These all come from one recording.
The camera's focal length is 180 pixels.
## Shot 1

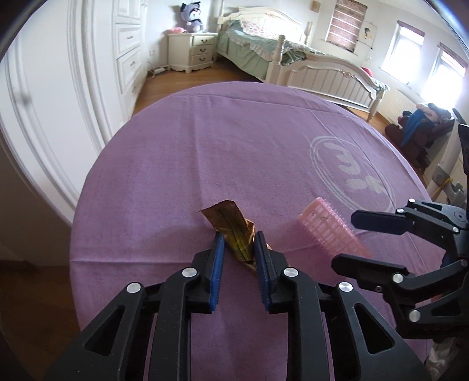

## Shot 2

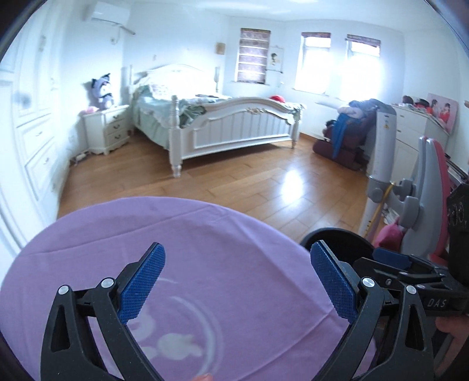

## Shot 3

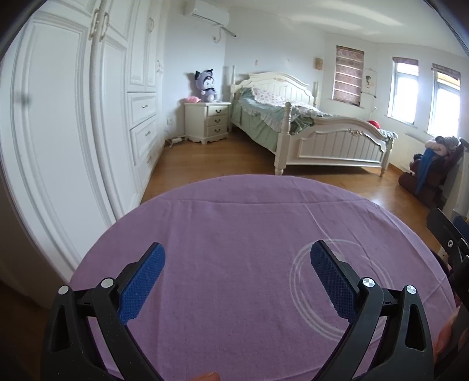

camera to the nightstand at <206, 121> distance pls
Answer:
About 240.0 centimeters
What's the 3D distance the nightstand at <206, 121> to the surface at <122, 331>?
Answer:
About 263.2 centimeters
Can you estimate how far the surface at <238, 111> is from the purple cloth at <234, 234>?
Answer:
About 283.8 centimeters
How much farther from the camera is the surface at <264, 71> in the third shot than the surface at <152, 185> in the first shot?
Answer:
274.1 centimeters
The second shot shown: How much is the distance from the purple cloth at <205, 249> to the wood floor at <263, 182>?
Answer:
About 139.1 centimeters
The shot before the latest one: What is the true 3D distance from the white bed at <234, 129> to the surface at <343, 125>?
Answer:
About 150.6 centimeters
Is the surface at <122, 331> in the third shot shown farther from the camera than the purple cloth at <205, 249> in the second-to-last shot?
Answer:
No
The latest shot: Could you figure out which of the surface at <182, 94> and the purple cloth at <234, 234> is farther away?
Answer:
The surface at <182, 94>
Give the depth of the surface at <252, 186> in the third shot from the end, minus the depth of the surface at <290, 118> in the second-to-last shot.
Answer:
-209.3 centimeters
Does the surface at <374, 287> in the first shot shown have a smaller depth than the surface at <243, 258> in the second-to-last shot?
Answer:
Yes
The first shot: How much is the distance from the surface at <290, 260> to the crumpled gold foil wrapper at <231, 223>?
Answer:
About 5.7 centimeters
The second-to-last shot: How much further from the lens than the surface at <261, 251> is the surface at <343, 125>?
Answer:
About 175.4 centimeters
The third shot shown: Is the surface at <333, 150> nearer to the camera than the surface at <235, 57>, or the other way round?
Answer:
The surface at <333, 150>
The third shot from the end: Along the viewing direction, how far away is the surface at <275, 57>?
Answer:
About 112.4 centimeters
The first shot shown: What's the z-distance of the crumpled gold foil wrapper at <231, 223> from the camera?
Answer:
About 12.5 centimeters
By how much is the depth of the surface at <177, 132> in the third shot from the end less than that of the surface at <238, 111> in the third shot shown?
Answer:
249.7 centimeters
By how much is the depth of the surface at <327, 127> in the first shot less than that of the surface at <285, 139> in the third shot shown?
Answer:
116.1 centimeters
